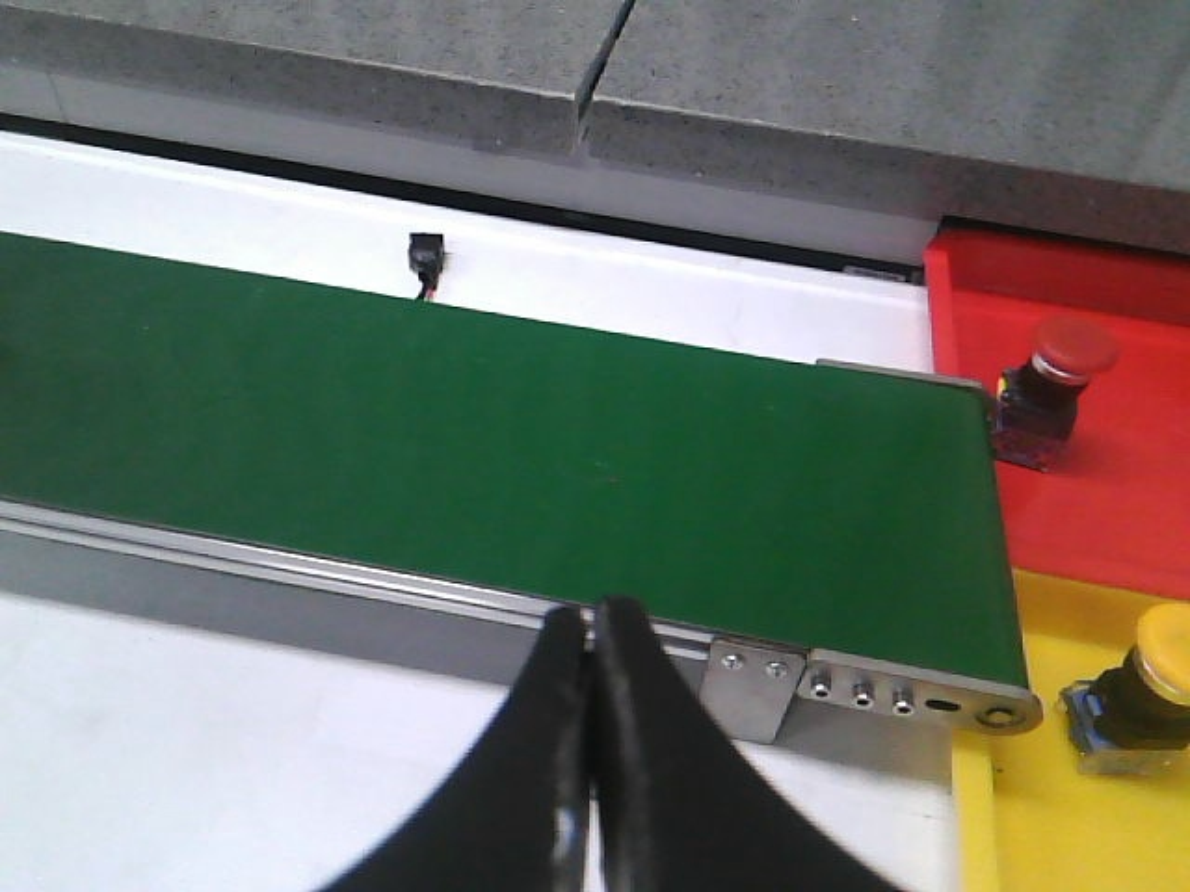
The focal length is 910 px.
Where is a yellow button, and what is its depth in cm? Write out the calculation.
Pixel: (1163, 630)
Endpoints: (1163, 604), (1163, 697)
Size in the image = 697 - 604 = 93 px
Actual size ≈ 3.3 cm
Depth = focal length · actual size / size in the image = 910 · 3.3 / 93 = 32.3 cm
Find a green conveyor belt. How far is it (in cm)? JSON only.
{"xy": [791, 502], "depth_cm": 36.5}
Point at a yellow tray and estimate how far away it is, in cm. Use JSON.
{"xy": [1044, 826], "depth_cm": 35.1}
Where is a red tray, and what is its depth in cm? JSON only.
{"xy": [1105, 519], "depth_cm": 45.4}
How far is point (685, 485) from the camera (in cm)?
36.7
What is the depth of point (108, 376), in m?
0.392
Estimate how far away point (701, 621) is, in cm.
32.6
